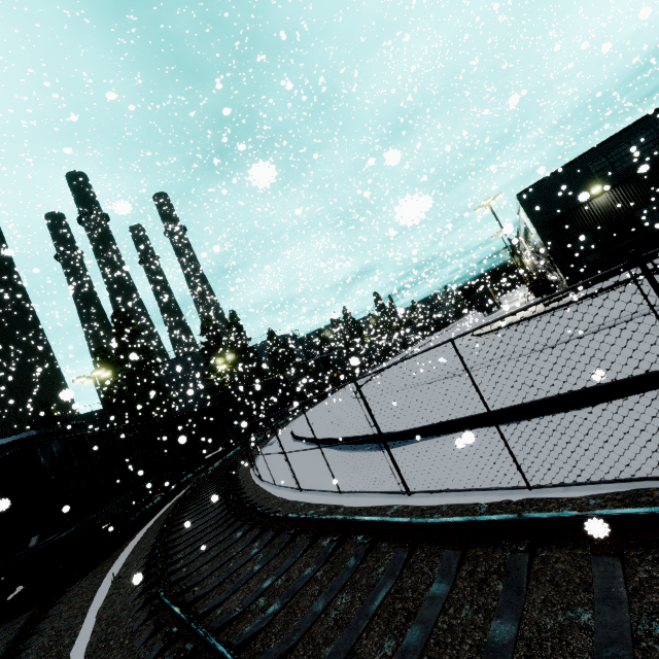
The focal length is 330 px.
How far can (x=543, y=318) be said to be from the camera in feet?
64.9

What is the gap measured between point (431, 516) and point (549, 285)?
3793 centimetres

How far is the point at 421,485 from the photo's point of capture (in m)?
5.61

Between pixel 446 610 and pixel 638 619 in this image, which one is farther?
pixel 446 610

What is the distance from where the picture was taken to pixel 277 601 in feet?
13.3

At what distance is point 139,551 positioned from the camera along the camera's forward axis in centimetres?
999

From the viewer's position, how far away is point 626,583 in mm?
2334

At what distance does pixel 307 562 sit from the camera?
4.70 metres

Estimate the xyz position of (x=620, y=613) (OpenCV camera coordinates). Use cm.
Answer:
(192, 187, 217)

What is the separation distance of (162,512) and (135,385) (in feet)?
86.2

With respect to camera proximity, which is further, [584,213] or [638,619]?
[584,213]

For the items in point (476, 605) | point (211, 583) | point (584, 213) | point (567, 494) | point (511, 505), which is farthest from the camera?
point (584, 213)

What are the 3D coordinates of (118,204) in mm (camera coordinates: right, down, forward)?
(-1037, -616, 1623)

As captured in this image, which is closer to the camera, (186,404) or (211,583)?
(211,583)

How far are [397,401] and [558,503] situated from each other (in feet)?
33.7

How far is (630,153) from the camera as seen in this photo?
66.3 ft

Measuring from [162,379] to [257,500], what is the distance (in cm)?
3920

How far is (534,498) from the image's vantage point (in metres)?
3.89

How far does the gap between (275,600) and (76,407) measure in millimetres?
7828

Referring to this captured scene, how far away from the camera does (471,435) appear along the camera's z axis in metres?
4.12

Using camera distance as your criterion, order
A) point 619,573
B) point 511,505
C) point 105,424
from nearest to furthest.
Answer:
1. point 619,573
2. point 511,505
3. point 105,424

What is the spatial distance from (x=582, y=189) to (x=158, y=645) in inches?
1126

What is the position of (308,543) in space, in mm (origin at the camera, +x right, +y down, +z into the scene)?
(-326, 3295, 5082)
